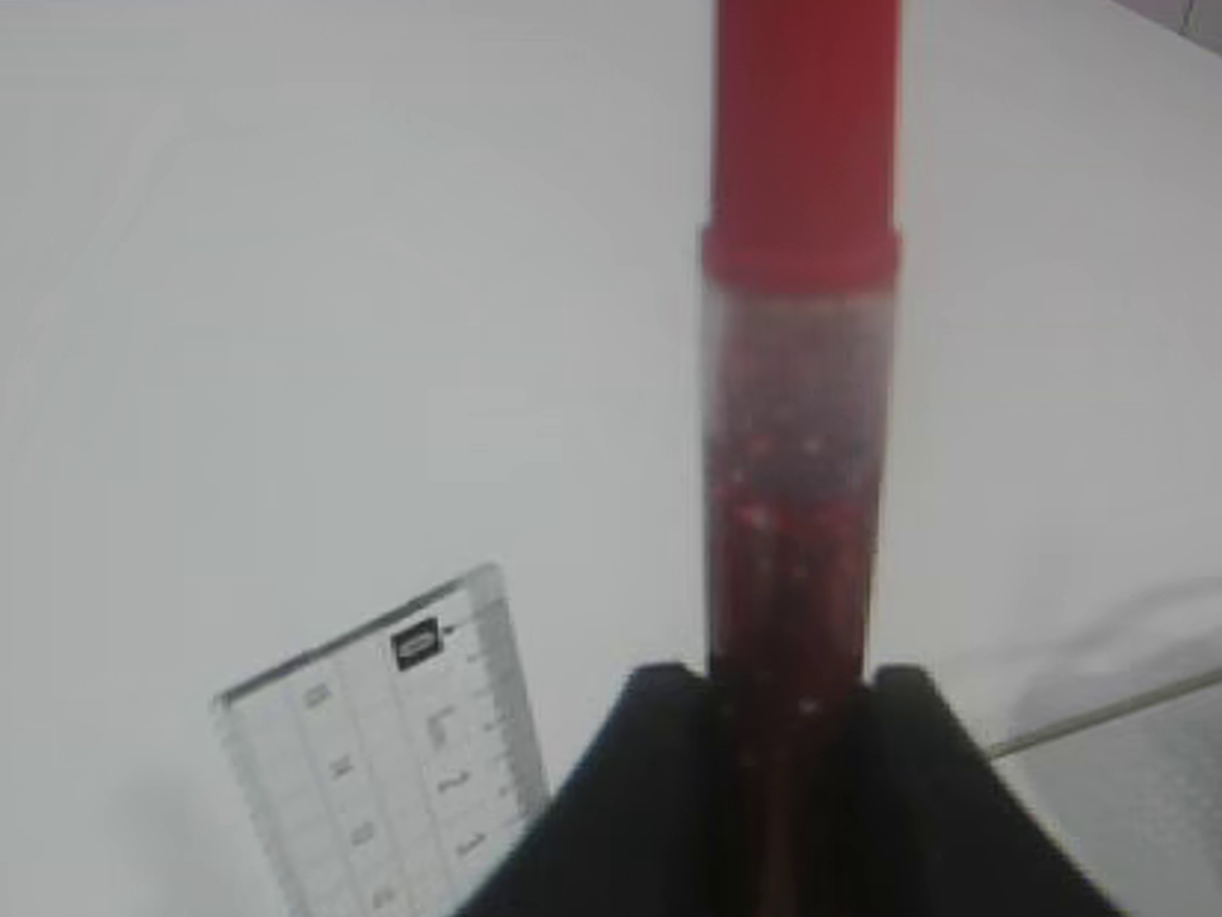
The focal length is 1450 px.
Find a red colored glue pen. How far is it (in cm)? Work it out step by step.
Pixel: (800, 241)
Endpoints: (704, 450), (882, 453)
Span in the image = √((882 - 704)² + (453 - 450)²) = 178 px
True span ≈ 1.2 cm
Distance from the camera = focal length · true span / span in the image = 1450 · 1.2 / 178 = 9.8 cm
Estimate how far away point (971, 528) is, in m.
0.431
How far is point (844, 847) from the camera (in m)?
0.109
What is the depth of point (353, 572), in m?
0.385
